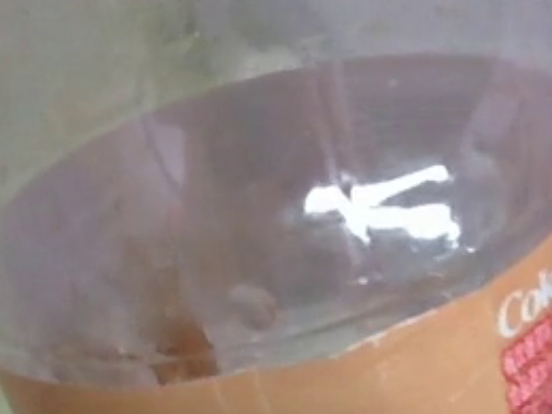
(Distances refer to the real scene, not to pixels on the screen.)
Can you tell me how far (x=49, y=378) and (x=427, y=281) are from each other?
0.03 m

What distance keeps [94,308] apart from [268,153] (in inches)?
0.61

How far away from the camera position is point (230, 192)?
57 millimetres

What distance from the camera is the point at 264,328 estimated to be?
5.4 cm

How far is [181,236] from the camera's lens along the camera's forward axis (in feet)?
0.19

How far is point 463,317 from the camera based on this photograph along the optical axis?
0.180ft

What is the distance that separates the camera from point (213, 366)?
0.173ft

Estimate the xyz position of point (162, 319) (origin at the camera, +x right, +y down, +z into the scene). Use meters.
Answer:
(-0.007, 0.007, 0.055)

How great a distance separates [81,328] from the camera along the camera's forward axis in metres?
0.06

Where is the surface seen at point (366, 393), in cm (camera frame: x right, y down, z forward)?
(0.6, 1.2, 5.3)

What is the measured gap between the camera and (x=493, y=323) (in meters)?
0.06

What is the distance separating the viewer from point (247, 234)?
0.06 meters

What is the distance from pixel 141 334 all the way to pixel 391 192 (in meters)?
0.02

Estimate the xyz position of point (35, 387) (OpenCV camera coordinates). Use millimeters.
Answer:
(-16, 12, 58)

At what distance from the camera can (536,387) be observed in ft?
0.20
